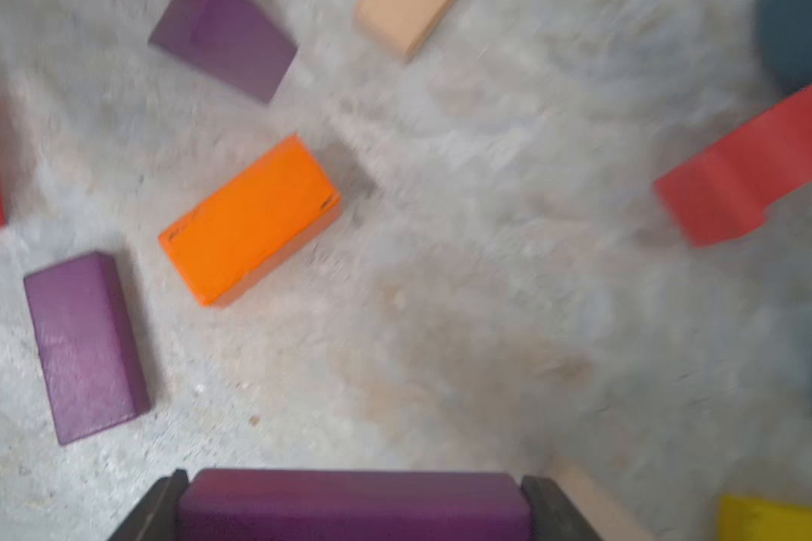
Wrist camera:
If you index the photo as a matrix with rows counted from the top, does the purple wedge-shaped brick at [215, 29] sit in an earlier row than the orange block at [260, 218]?
[A] yes
[B] no
[A] yes
In a per-half count of items, which half's total, left or right, does the orange block at [260, 218] not add to?
[A] right
[B] left
[A] right
